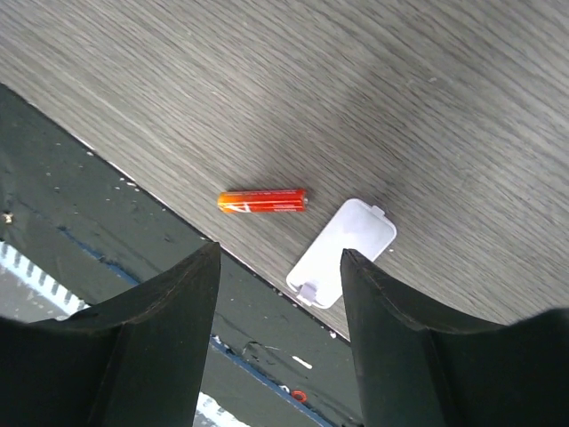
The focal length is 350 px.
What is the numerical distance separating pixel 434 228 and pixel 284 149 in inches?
2.96

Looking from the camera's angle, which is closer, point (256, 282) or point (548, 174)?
point (548, 174)

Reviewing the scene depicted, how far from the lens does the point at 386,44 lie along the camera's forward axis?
132 mm

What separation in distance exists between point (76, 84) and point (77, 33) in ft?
0.08

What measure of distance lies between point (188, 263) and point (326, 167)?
74 millimetres

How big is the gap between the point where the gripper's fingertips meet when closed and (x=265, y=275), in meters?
0.04

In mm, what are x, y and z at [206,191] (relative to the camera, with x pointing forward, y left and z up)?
(179, 41, 11)

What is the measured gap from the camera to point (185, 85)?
160 mm

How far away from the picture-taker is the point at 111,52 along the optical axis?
0.539 feet

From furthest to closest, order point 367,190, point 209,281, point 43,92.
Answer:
point 43,92 → point 367,190 → point 209,281

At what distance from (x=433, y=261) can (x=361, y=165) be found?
2.18 inches

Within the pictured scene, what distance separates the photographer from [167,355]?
8.5 cm

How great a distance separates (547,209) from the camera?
138 mm

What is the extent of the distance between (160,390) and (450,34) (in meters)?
0.15

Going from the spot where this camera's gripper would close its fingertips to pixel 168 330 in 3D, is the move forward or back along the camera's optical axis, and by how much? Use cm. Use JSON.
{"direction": "back", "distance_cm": 6.4}

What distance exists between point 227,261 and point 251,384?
88 mm

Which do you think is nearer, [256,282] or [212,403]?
[256,282]

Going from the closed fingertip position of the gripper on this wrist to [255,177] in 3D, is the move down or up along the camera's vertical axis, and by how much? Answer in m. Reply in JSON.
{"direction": "up", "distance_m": 0.035}

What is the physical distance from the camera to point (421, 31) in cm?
12.7

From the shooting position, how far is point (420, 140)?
14.2 centimetres

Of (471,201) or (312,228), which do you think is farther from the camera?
(312,228)

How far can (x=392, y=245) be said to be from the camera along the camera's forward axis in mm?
162

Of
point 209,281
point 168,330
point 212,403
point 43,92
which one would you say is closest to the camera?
point 168,330

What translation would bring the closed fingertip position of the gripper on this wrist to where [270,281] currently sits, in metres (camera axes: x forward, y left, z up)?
(0.040, 0.005, -0.019)

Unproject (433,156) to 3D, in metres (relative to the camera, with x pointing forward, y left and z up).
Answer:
(0.142, -0.061, 0.023)

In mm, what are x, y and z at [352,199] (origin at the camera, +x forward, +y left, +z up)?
(158, -30, 6)

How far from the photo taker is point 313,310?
189mm
